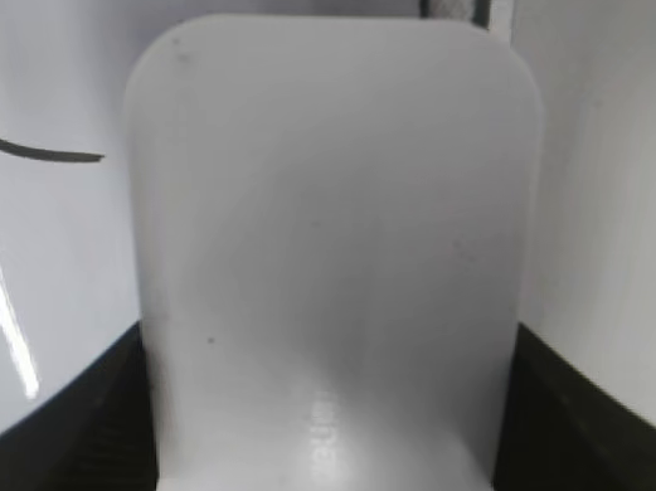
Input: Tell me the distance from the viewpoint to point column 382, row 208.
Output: ~9.0 cm
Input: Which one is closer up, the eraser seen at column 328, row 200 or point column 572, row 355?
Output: the eraser seen at column 328, row 200
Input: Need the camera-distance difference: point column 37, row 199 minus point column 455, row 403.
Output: ~4.6 cm
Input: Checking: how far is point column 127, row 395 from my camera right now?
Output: ~9.5 cm
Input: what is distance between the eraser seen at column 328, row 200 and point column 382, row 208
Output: ~0.8 cm
